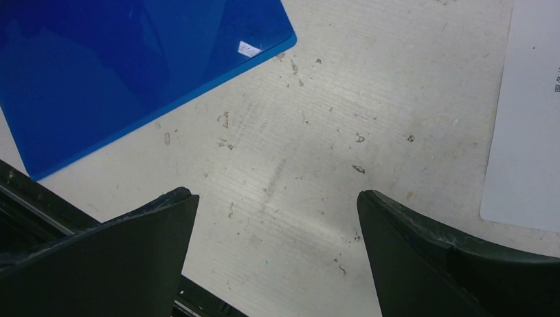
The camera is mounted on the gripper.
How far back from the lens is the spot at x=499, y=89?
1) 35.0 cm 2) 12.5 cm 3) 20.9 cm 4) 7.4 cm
3

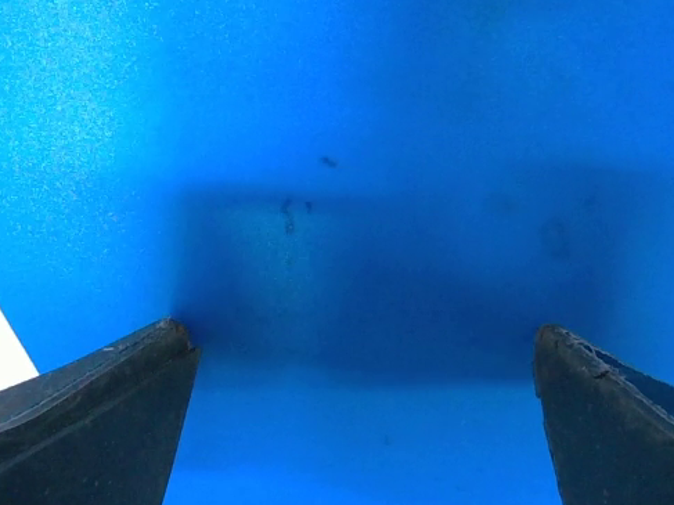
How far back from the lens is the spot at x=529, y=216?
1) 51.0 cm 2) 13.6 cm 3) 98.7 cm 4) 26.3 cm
2

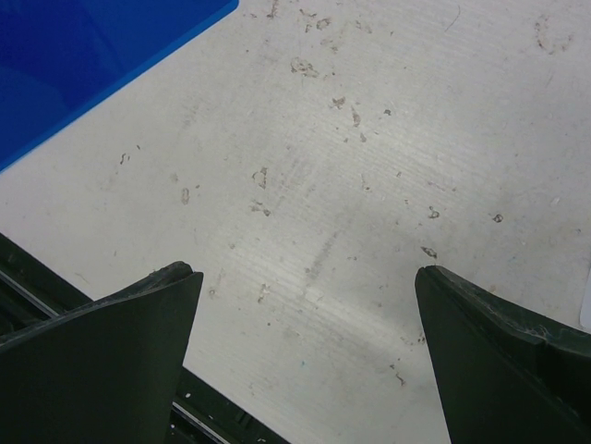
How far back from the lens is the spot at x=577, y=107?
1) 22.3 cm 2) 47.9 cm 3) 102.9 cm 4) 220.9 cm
1

